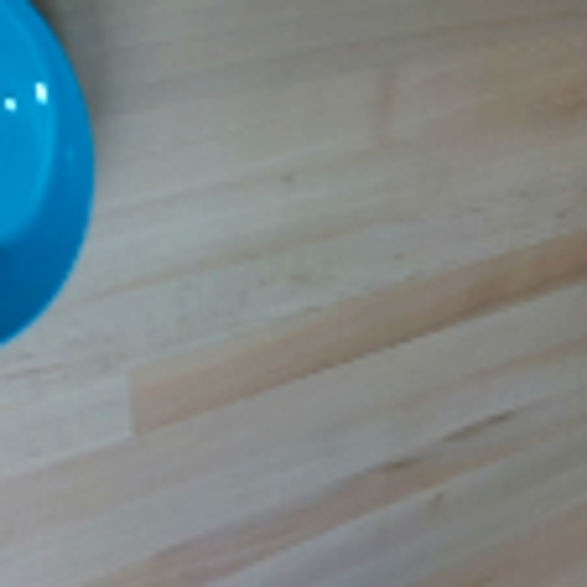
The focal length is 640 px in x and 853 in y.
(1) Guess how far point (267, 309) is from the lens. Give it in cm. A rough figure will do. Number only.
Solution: 39
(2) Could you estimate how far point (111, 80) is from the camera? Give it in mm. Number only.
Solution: 310
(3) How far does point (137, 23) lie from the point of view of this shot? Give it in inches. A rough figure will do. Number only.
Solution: 12
